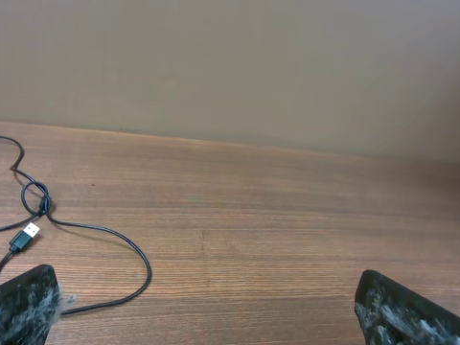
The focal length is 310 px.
Q1. How far to the left or right of where the gripper is pointing is the small connector at <20, 242>?
A1. 193 millimeters to the left.

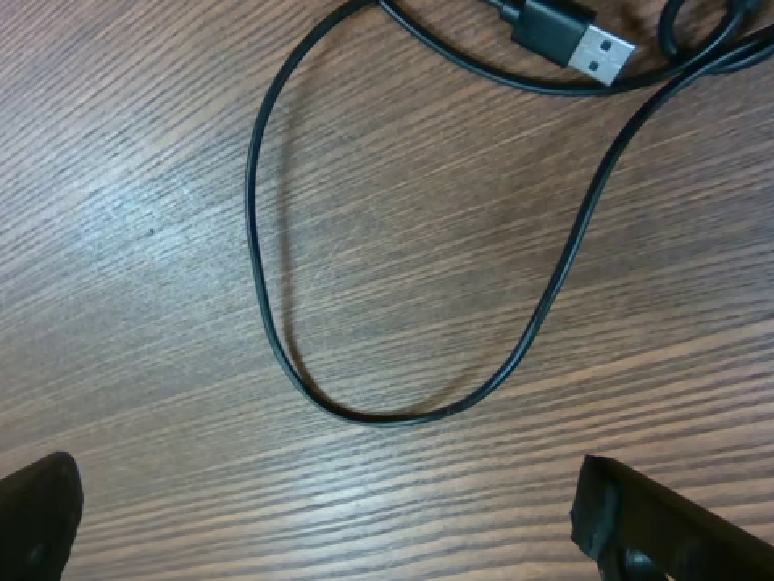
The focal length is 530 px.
Q2. How far to the left or right of where the gripper is pointing is the small connector at <557, 33>?
A2. 56 millimeters to the right.

